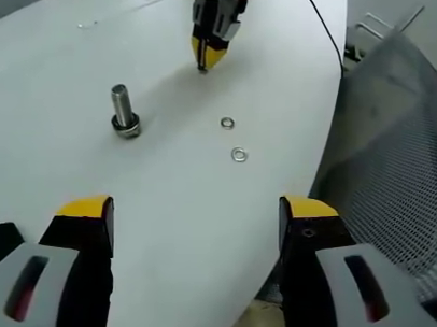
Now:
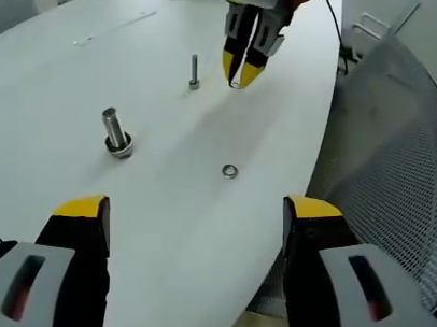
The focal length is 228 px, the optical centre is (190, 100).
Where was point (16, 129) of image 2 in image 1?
[17, 109]
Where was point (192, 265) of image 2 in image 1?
[201, 250]
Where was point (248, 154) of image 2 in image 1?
[258, 138]
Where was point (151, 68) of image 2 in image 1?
[158, 51]
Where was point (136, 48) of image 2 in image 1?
[142, 33]
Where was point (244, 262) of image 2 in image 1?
[255, 249]
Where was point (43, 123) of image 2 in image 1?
[46, 103]
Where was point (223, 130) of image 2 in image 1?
[232, 114]
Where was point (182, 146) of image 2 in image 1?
[190, 128]
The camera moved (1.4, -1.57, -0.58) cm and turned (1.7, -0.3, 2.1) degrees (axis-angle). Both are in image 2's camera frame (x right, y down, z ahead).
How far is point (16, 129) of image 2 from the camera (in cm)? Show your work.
Match in image 1: (17, 109)
Lens distortion: too large to triangulate
Estimated depth ≈ 30.8 cm
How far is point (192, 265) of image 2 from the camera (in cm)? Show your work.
Match in image 1: (201, 250)
Lens distortion: too large to triangulate
Estimated depth ≈ 17.8 cm
